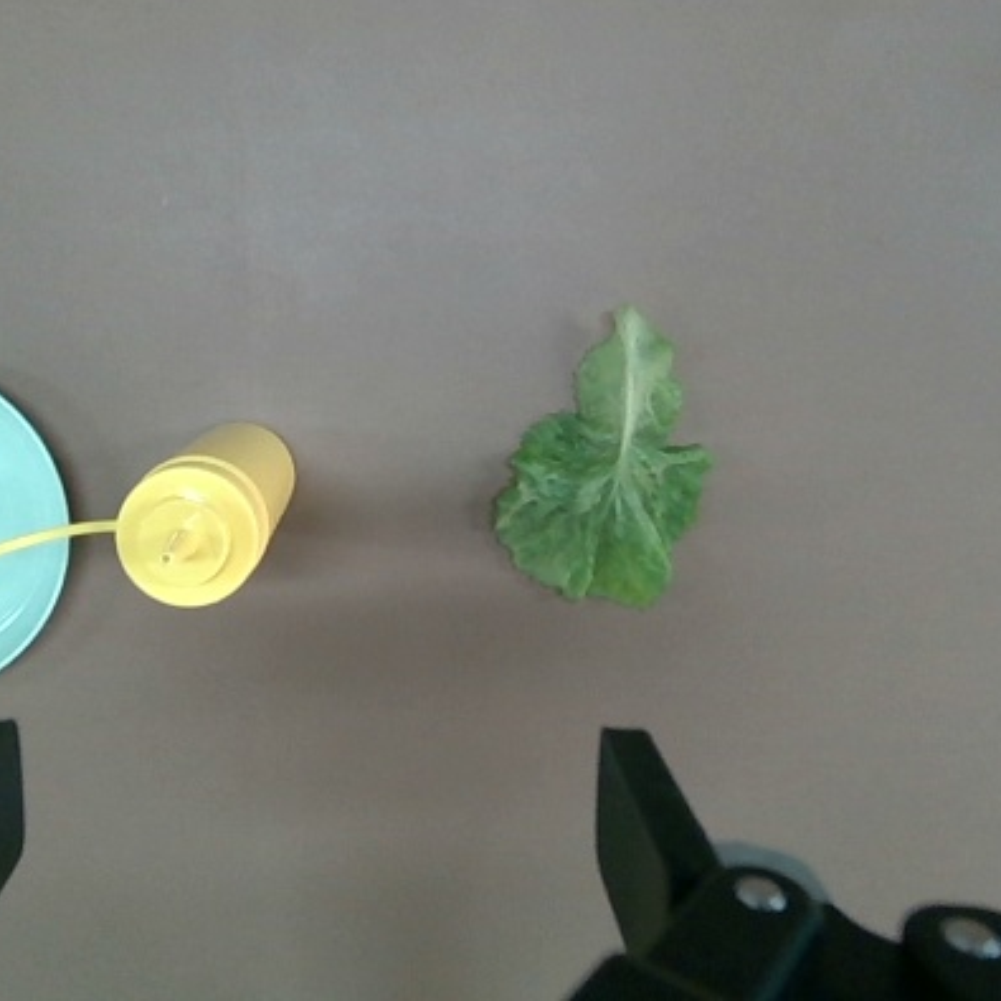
<question>Suppose a pointer is wrongly resting on the green lettuce leaf @ (594,508) instead of the yellow bottle @ (201,518). To fix it, should it slide right or left in the picture?
A. right
B. left</question>
<answer>B.</answer>
<question>If a detector's box for the yellow bottle @ (201,518) landed squarely on the green lettuce leaf @ (594,508), is the box displaced to the left or right of where it belongs?
A. right
B. left</question>
<answer>A.</answer>
